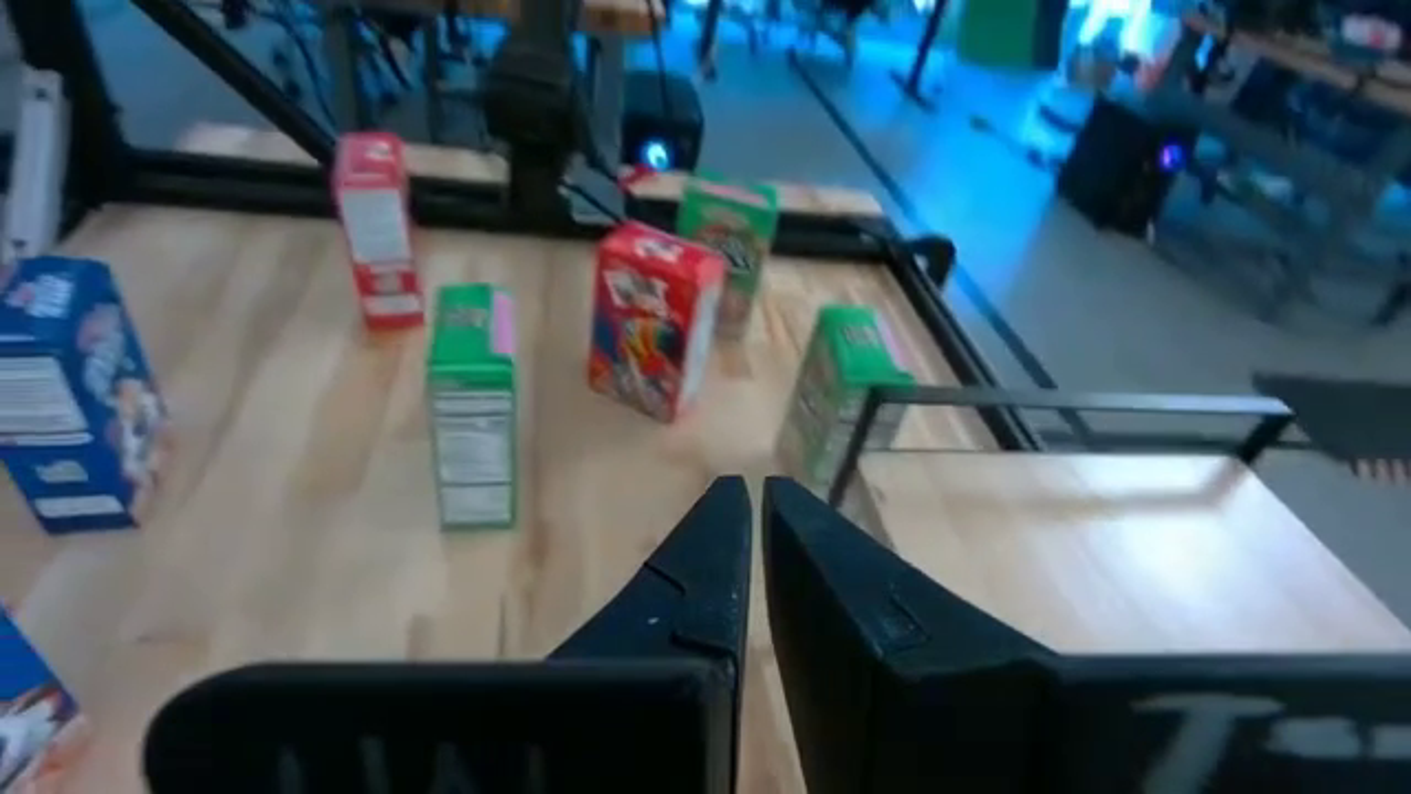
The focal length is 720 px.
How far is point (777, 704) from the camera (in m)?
0.362
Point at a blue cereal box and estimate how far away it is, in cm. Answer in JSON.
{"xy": [80, 404], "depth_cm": 32.5}
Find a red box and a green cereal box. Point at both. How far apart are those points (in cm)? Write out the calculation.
Red box: at (658, 274), depth ≈ 44.7 cm
Green cereal box: at (472, 400), depth ≈ 35.2 cm
Gap in the image plane ≈ 11.4 cm
Depth gap = 44.7 − 35.2 = 9.5 cm
Straight-line distance = √(gap in the image plane² + depth gap²) = √(11.4² + 9.5²) = 14.8 cm
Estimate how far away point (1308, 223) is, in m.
2.975
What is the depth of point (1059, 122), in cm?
398.5
